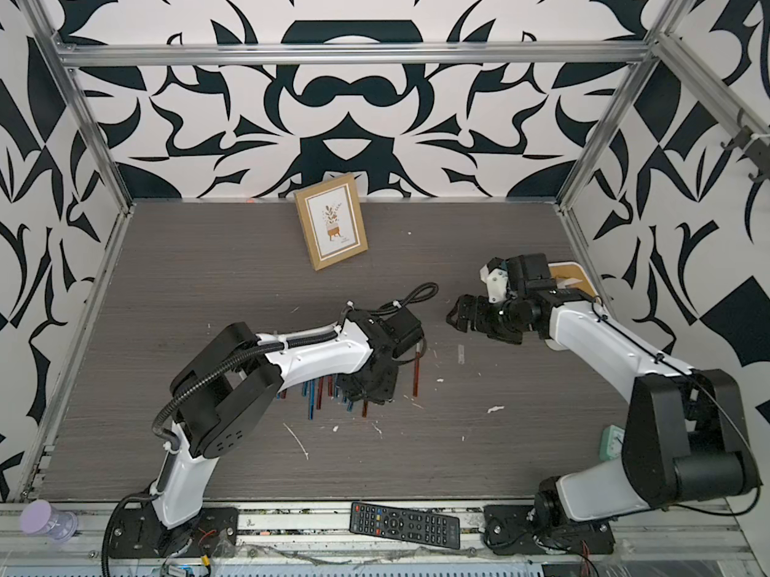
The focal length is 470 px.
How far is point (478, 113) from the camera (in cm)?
107.2
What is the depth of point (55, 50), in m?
0.92
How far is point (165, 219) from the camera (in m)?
1.23
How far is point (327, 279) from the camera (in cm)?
110.2
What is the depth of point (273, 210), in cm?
124.9
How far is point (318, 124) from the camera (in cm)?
109.0
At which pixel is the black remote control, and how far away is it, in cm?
(375, 518), 75.8 cm
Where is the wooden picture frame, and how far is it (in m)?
(329, 212), 1.058 m
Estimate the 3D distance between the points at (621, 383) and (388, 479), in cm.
44.5
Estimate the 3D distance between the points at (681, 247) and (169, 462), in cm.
95.5
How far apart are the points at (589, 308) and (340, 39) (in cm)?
67.4
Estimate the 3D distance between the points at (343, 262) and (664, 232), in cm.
65.6
